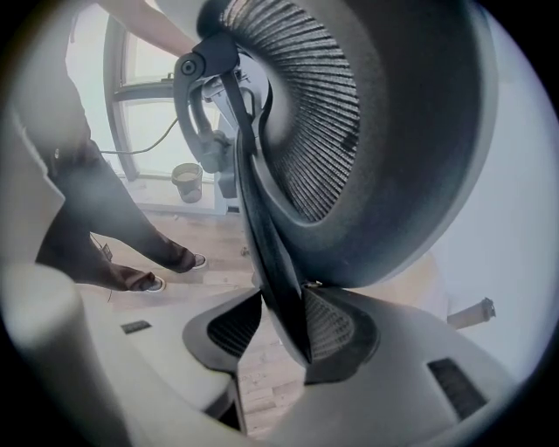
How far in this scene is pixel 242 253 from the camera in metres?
1.089

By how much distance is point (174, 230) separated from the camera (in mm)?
939

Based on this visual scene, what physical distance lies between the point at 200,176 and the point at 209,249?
593mm

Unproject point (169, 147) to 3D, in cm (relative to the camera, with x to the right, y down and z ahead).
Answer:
(-99.8, -68.1, 88.4)

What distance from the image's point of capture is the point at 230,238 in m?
1.115

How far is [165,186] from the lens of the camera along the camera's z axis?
102.1 centimetres

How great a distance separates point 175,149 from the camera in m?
0.922

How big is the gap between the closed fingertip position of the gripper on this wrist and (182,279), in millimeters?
1046

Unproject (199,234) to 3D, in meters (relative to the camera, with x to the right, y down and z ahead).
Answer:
(-0.693, 0.101, 1.023)

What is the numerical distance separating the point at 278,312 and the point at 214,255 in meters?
1.066

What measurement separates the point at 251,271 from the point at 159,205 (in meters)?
0.998

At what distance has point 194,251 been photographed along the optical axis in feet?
3.060

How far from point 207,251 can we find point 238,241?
0.274 meters

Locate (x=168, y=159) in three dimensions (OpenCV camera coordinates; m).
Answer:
(-1.082, -0.609, 0.968)

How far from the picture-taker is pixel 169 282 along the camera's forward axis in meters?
0.732

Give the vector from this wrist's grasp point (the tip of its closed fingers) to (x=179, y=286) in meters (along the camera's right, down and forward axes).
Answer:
(-0.717, 0.407, 0.647)

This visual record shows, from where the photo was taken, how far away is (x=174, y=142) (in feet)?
2.848

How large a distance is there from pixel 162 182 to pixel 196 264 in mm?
903

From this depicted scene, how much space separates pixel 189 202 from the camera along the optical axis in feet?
3.408

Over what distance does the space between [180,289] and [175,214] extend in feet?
2.153
